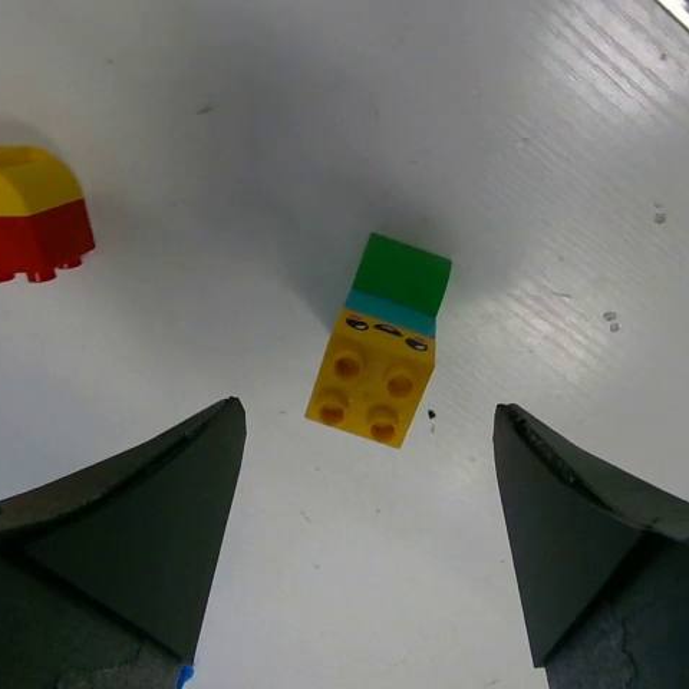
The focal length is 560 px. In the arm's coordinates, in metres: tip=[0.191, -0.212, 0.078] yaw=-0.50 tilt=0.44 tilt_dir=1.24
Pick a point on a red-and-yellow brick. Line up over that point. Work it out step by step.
Red-and-yellow brick: pixel (5, 214)
Spot straight below the gripper: (375, 381)
Gap right in the picture ~ -0.125 m
Gap up in the picture ~ 0.040 m
Picture right, in the arm's axes = (cos(yaw), sin(yaw)) = (cos(-0.50), sin(-0.50)) = (0.878, -0.479)
Picture up, in the arm's axes = (-sin(yaw), cos(yaw)) = (0.479, 0.878)
Move = gap right * picture right + gap up * picture up = -0.125 * (0.878, -0.479) + 0.040 * (0.479, 0.878) = (-0.091, 0.095) m
Target = tip + move = (0.191, -0.212) + (-0.091, 0.095) = (0.100, -0.117) m
Length of the move = sqrt((-0.091)**2 + 0.095**2) = 0.132 m
Lined up to begin with (within 0.02 m)? 0.132 >= 0.02, so no
